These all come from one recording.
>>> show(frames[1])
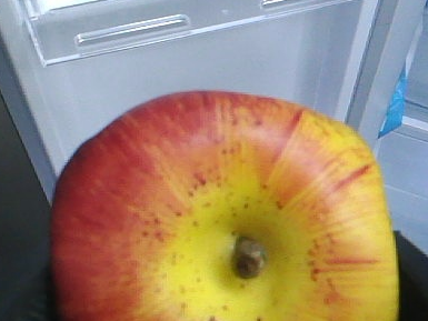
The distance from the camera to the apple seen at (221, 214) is 3.8 inches.
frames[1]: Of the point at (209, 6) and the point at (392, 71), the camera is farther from the point at (392, 71).
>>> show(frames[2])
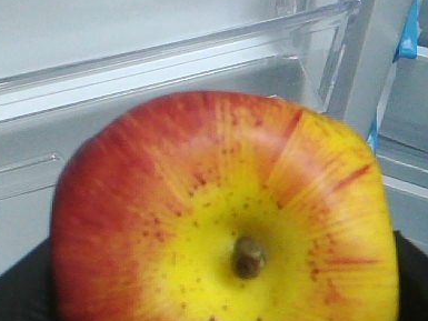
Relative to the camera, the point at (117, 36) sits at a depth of 14.1 inches.
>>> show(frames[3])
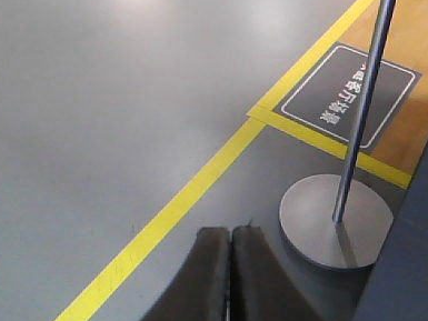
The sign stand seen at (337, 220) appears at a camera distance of 48.5 inches.
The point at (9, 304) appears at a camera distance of 44.7 inches.
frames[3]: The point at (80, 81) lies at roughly 64.6 inches from the camera.
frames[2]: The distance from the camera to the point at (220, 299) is 3.5 inches.
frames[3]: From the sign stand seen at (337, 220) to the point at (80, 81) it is 34.2 inches.
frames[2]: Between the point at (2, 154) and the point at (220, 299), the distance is 10.4 inches.
